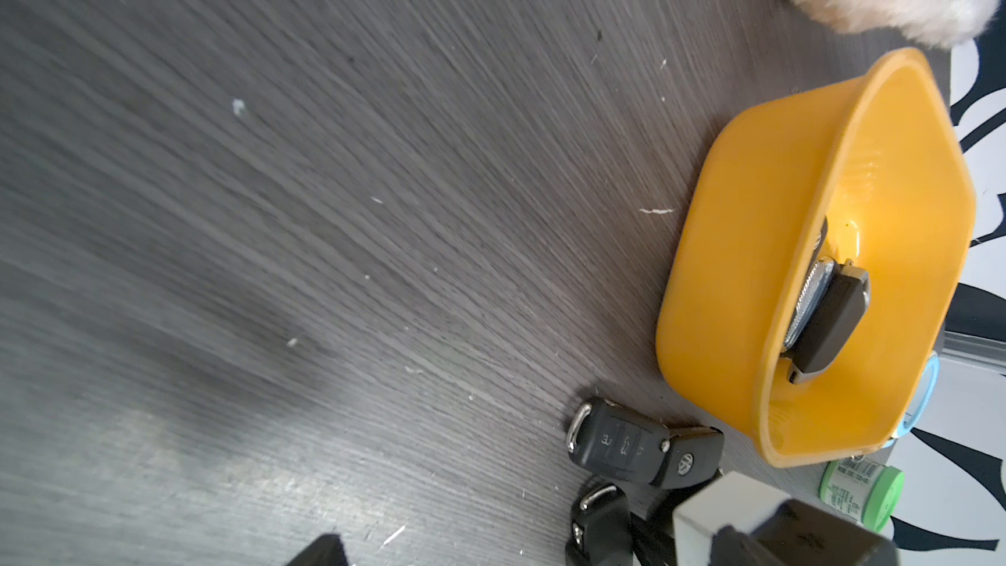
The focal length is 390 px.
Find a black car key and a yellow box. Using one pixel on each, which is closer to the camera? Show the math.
Black car key: pixel (617, 442), depth ≈ 18.9 cm
Yellow box: pixel (884, 199), depth ≈ 25.4 cm
Depths: 18.9 < 25.4
Closer to the camera: black car key
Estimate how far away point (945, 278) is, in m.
0.271
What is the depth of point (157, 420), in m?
0.103
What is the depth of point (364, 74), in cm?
11.0
